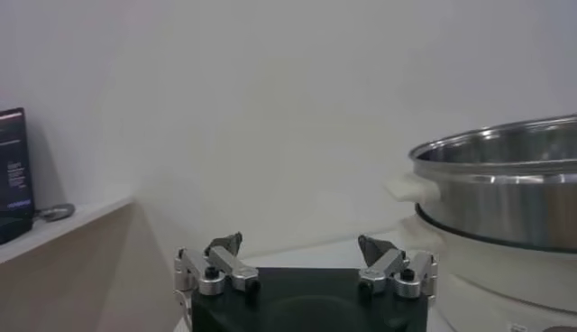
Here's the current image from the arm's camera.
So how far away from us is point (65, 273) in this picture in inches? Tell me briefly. That's 30.0 inches.
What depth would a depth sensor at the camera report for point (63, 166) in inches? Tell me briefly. The camera is 28.3 inches from point (63, 166).
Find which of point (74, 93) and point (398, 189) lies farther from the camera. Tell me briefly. Point (74, 93) is further.
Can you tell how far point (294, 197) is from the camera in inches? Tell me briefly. About 27.2 inches from the camera.
